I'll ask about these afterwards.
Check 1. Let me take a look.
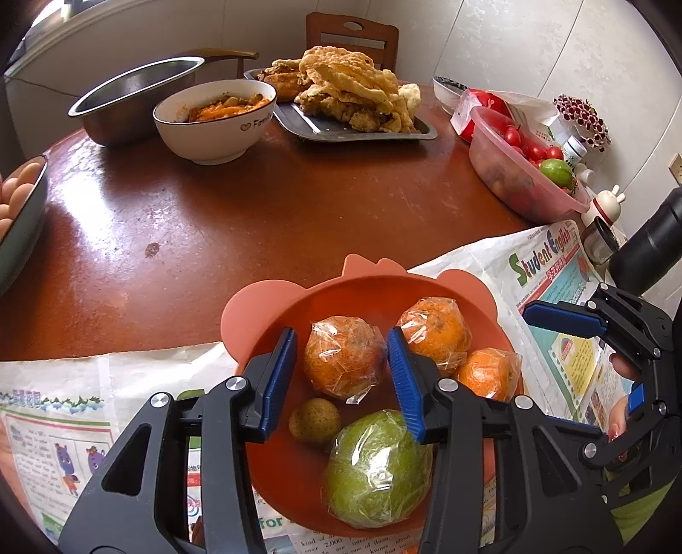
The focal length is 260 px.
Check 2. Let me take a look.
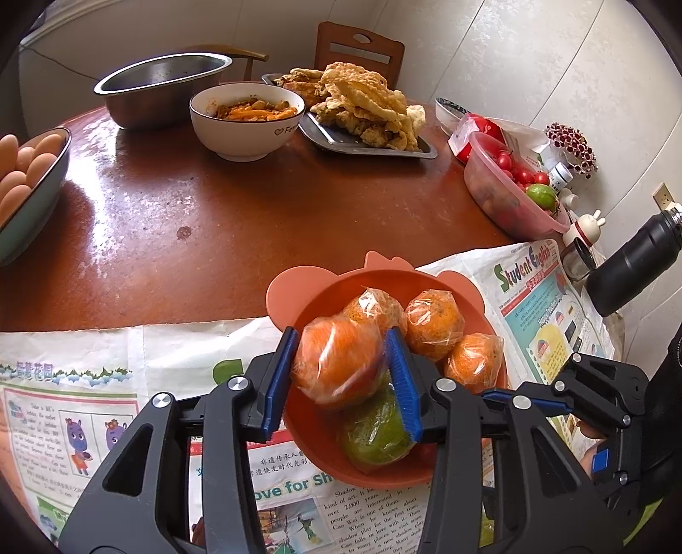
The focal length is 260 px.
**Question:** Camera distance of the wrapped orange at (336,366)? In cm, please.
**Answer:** Roughly 9.8 centimeters

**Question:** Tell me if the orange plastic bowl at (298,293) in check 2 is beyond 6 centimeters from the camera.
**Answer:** Yes

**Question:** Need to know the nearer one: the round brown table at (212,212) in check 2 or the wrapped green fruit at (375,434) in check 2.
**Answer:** The wrapped green fruit

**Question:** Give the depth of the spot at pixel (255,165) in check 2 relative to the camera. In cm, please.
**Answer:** Roughly 23.5 centimeters

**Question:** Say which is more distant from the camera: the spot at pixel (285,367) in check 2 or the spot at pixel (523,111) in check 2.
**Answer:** The spot at pixel (523,111) in check 2

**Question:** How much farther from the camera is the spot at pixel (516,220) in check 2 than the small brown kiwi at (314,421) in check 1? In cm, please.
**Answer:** 18.9 centimeters

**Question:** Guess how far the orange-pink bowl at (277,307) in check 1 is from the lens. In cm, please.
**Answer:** Roughly 12.1 centimeters

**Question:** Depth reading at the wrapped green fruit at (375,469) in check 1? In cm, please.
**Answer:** Roughly 7.4 centimeters

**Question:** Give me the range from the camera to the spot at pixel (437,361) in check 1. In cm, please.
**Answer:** Roughly 11.4 centimeters

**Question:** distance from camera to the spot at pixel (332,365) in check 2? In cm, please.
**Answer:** Roughly 9.8 centimeters

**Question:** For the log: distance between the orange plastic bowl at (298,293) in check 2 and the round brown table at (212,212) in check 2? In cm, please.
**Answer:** Roughly 10.8 centimeters

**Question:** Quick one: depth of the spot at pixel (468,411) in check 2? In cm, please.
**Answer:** Roughly 6.2 centimeters

